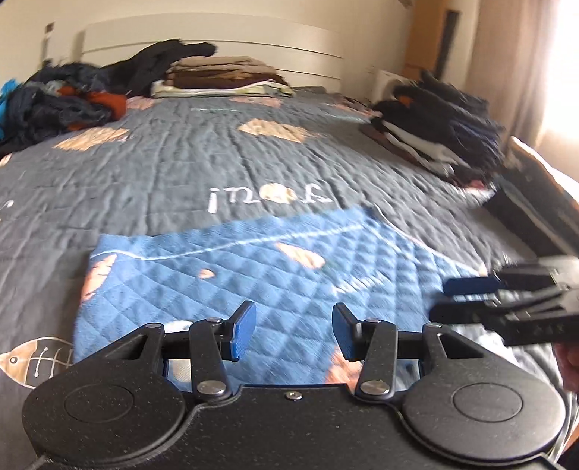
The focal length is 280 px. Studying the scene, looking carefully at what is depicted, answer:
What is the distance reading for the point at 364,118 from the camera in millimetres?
1227

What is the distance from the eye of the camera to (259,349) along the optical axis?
19.4 cm

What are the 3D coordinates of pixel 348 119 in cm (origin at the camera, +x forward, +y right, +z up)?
(109.9, 24.7, 49.3)

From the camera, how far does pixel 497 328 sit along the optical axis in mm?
126

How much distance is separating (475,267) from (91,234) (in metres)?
0.537

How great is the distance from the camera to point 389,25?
1.612 metres

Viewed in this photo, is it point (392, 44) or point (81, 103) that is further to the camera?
point (392, 44)

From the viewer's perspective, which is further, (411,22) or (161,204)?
(411,22)

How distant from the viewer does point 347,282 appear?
0.277 metres

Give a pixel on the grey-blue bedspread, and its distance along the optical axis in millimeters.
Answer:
(175,162), 486 millimeters

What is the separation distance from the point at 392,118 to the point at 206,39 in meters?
1.240

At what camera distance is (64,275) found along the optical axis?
0.229m

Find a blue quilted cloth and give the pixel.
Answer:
(249, 266)

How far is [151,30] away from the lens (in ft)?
3.833

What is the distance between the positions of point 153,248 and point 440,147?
0.699m

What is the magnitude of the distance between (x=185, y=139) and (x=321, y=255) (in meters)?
0.493

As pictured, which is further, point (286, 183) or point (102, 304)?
point (286, 183)

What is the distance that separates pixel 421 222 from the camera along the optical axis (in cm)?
44.2

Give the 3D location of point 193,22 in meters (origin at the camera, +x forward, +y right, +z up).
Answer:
(1.233, -0.576, 1.272)
